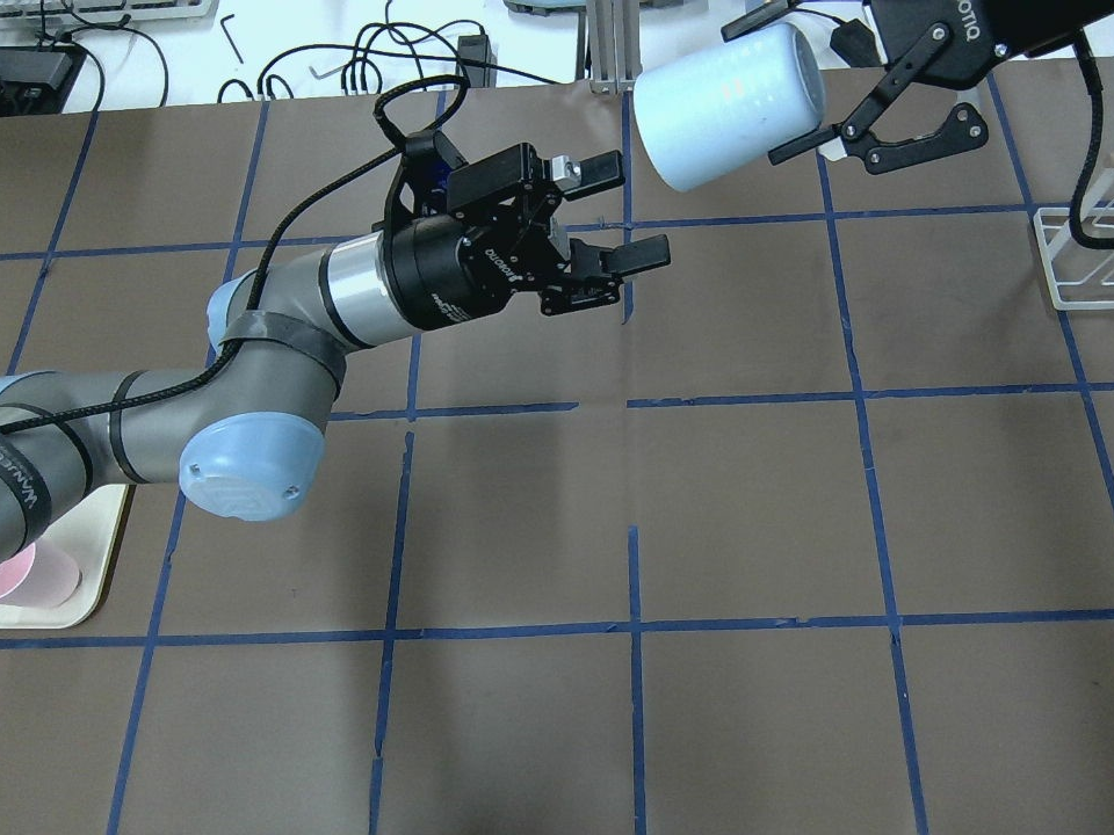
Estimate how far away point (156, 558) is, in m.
0.84
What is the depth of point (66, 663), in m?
0.80
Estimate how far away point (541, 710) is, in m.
0.76
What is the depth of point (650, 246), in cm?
55.7
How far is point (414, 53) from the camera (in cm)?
118.1
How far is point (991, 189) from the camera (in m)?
0.98
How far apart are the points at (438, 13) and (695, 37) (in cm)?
40.9
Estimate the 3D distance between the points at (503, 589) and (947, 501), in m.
0.46
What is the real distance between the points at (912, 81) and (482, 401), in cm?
59.7
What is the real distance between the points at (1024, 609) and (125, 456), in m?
0.76
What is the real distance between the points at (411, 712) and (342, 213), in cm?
60.4
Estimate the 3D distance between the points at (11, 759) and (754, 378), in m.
0.82
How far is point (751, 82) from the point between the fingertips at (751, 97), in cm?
3.3
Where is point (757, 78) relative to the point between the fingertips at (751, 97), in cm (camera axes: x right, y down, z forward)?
-0.3, 0.4, -3.4
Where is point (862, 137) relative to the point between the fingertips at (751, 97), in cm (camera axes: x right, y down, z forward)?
5.5, 2.8, -1.8
